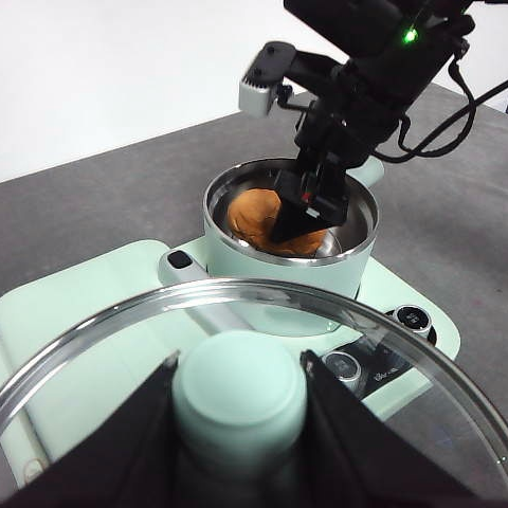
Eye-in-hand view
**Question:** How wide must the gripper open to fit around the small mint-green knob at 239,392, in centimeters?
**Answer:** 2.8 centimeters

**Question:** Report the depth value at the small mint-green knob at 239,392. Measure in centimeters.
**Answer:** 9.2 centimeters

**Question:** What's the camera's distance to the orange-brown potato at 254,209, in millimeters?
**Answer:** 443 millimeters

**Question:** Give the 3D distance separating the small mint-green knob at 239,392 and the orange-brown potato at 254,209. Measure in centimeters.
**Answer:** 35.8 centimeters

